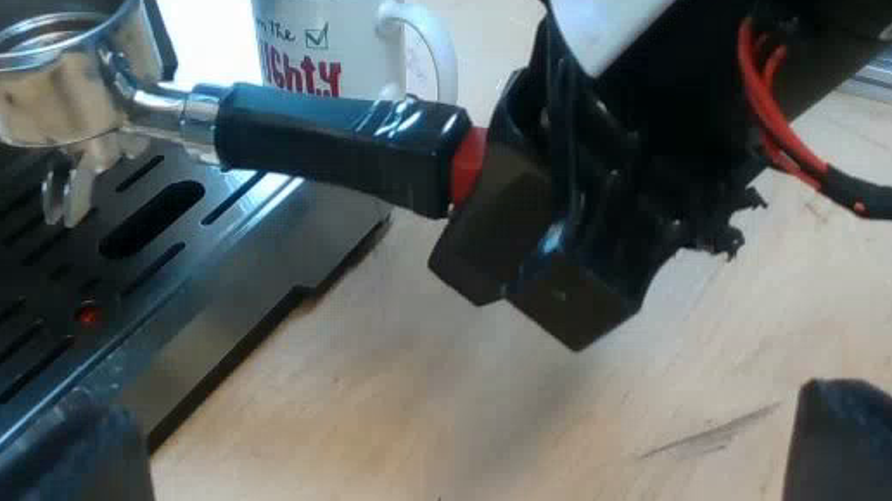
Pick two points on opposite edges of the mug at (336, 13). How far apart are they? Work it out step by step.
Physical size ≈ 9.6 cm
Edges: (253, 13), (434, 13)
Size in the image = 434 − 253 = 181 px
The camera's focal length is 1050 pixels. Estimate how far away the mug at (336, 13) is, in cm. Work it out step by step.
Distance from the camera = focal length × physical size ÷ size in the image = 1050 × 9.6 ÷ 181 = 55.7 cm
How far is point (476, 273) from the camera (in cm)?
29.0
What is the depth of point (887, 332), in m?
0.47
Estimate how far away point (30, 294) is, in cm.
41.1
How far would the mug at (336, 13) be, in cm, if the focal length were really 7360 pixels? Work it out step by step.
Distance from the camera = focal length × physical size ÷ size in the image = 7360 × 9.6 ÷ 181 = 390.4 cm
